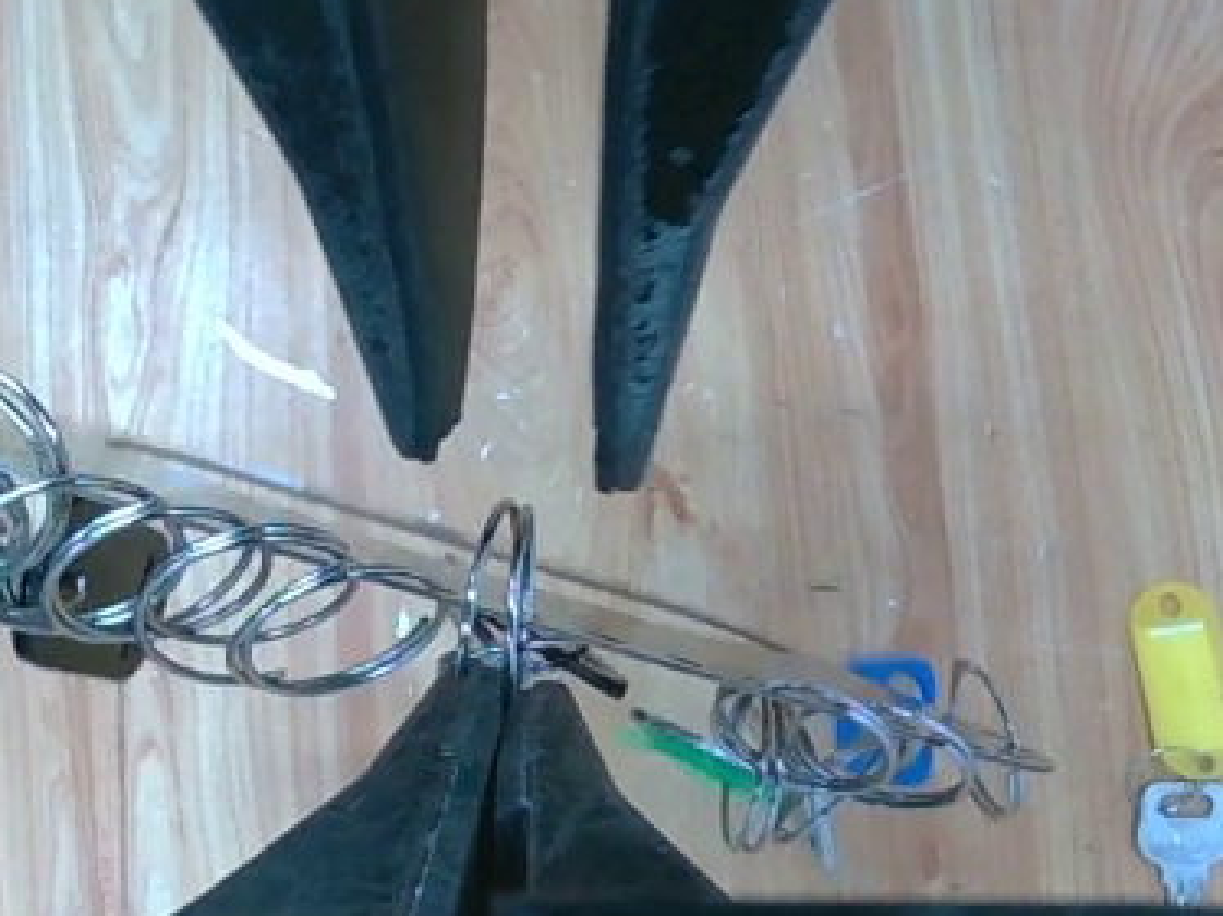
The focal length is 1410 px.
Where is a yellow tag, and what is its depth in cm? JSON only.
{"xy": [1178, 623], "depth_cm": 34.7}
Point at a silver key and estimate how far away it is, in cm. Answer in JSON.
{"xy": [1185, 816], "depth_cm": 34.5}
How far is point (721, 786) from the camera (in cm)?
34.1
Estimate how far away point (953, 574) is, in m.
0.348
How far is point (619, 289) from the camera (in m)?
0.116
